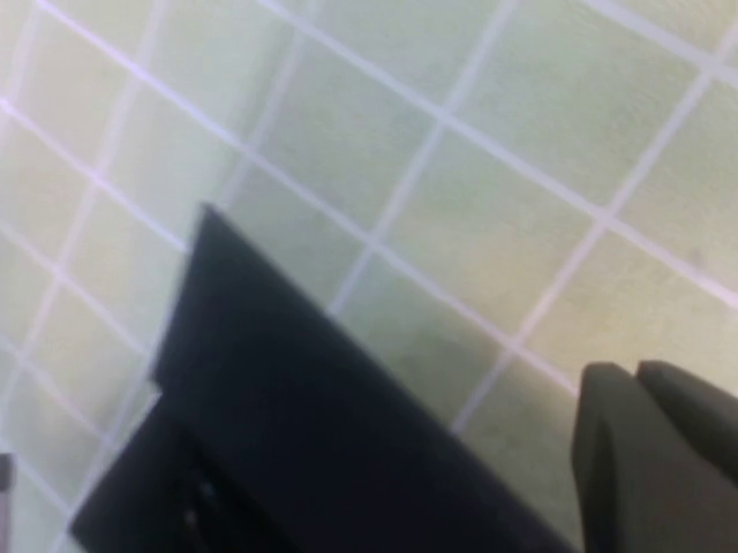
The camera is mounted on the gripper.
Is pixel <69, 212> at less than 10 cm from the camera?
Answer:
No
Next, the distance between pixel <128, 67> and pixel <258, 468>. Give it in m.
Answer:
0.134 m
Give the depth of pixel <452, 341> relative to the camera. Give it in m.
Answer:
0.191 m
